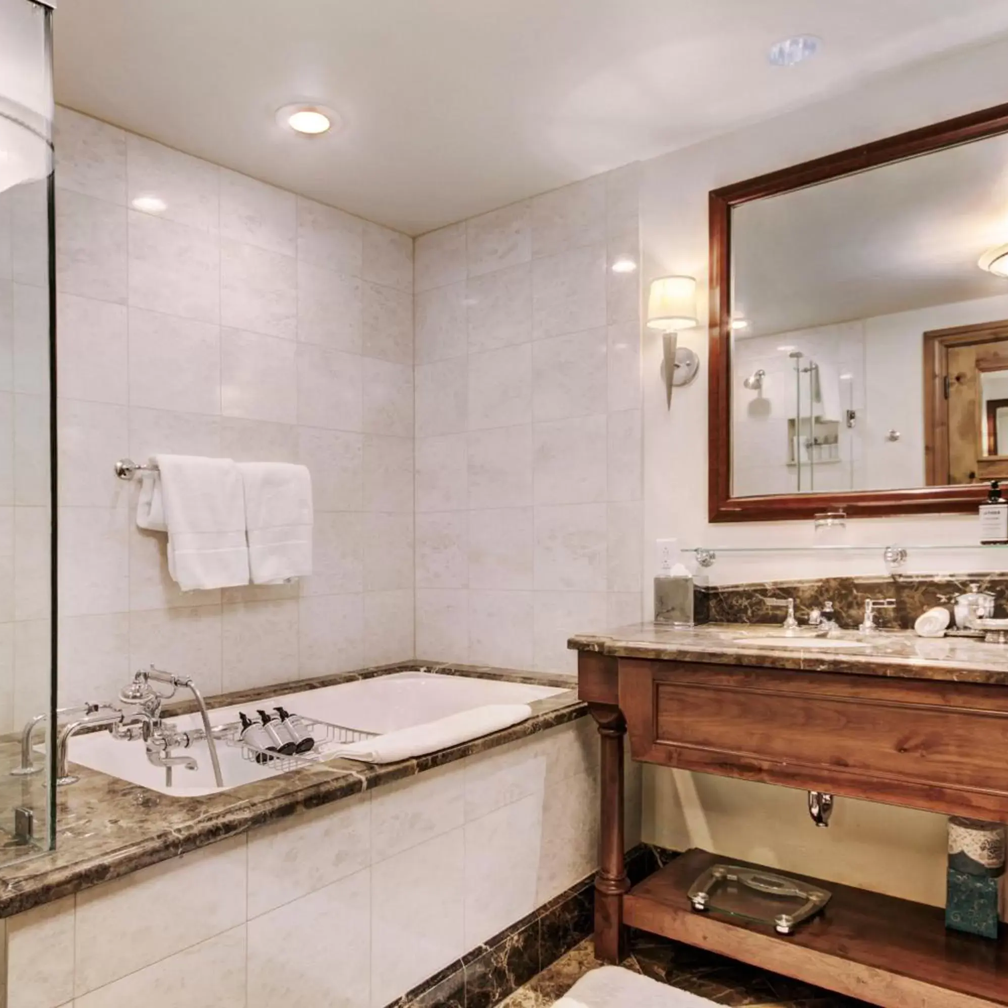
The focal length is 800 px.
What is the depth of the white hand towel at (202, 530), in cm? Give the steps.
Edges: (197, 456), (211, 589)
Physical size ≈ 39.3 cm
Apparent size = √((211 - 197)² + (589 - 456)²) = 134 px
Distance from the camera = focal length × physical size / apparent size = 800 × 39.3 / 134 = 234.6 cm
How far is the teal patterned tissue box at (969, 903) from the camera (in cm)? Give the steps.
Edges: (949, 867), (996, 939)
Physical size ≈ 19.9 cm
Apparent size = √((996 - 949)² + (939 - 867)²) = 86 px
Distance from the camera = focal length × physical size / apparent size = 800 × 19.9 / 86 = 185.1 cm
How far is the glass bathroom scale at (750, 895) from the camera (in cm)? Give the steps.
Edges: (695, 880), (817, 914)
Physical size ≈ 32.4 cm
Apparent size = √((817 - 695)² + (914 - 880)²) = 127 px
Distance from the camera = focal length × physical size / apparent size = 800 × 32.4 / 127 = 204.1 cm
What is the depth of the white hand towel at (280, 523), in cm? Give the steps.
Edges: (273, 462), (286, 582)
Physical size ≈ 38.6 cm
Apparent size = √((286 - 273)² + (582 - 462)²) = 121 px
Distance from the camera = focal length × physical size / apparent size = 800 × 38.6 / 121 = 255.2 cm
